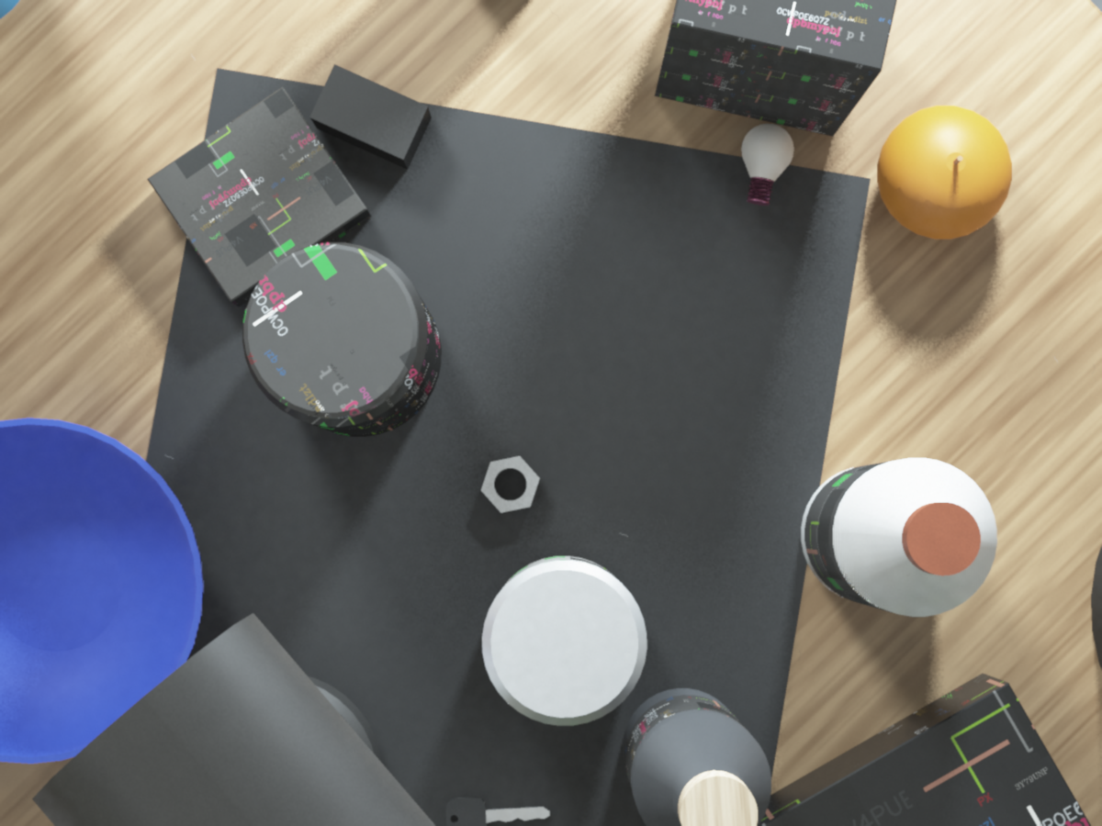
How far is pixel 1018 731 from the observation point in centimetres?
98.0

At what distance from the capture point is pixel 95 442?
1008 mm

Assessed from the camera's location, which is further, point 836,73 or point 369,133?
point 369,133

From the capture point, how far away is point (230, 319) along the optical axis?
1.052 m

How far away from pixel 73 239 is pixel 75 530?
0.146 m

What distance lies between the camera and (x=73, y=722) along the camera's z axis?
1017 millimetres

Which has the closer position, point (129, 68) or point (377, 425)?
point (377, 425)

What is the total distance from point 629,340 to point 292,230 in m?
0.176

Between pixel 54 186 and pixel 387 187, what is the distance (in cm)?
16.8

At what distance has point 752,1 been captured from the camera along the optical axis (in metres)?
0.901

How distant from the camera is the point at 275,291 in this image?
908mm

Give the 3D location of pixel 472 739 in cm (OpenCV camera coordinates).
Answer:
(-3.9, 16.3, 104.1)

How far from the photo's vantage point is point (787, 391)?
3.443 ft

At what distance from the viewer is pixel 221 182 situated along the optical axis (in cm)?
102.8

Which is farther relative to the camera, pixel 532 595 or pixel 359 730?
pixel 359 730

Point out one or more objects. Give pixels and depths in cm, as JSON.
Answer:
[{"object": "bulb", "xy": [766, 159], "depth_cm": 103.1}, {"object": "can", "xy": [564, 641], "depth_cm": 93.4}]

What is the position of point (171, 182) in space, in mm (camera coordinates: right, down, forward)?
(-187, -114, 1028)

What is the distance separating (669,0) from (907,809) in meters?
0.418
